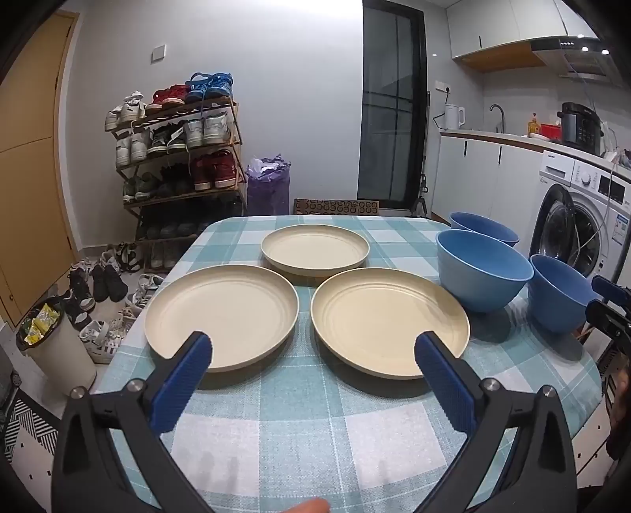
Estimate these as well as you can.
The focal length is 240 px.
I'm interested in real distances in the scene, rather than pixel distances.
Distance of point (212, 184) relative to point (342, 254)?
About 84.4 cm
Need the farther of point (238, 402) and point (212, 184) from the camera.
Point (212, 184)
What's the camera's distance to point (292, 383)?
About 21.3 cm
